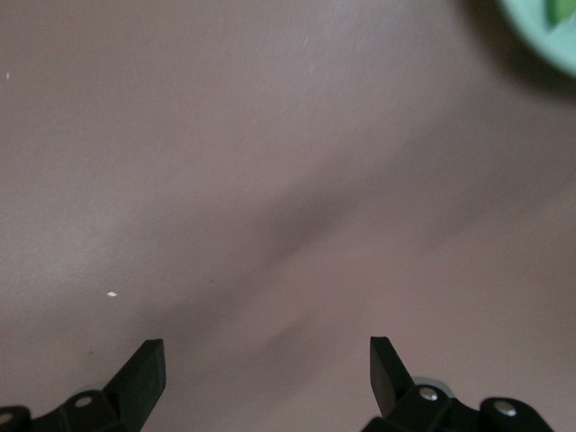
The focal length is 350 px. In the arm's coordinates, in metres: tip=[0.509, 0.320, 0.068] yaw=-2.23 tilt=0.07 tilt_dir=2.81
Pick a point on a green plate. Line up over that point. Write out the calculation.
Green plate: pixel (553, 40)
Going straight down, the gripper lands at: (270, 286)
Offset right in the image: about 0.163 m
Offset up in the image: about 0.149 m
Image right, in the arm's axes = (cos(yaw), sin(yaw)) = (cos(-2.23), sin(-2.23)) = (-0.612, -0.790)
Image up, in the arm's axes = (-sin(yaw), cos(yaw)) = (0.790, -0.612)
Move = offset right * image right + offset up * image up = 0.163 * (-0.612, -0.790) + 0.149 * (0.790, -0.612) = (0.018, -0.220) m
New position = tip + move = (0.509, 0.320) + (0.018, -0.220) = (0.527, 0.100) m
Length of the move = sqrt(0.018^2 + (-0.220)^2) = 0.221 m
Lined up before the move (within 0.02 m)? 0.221 >= 0.02, so no
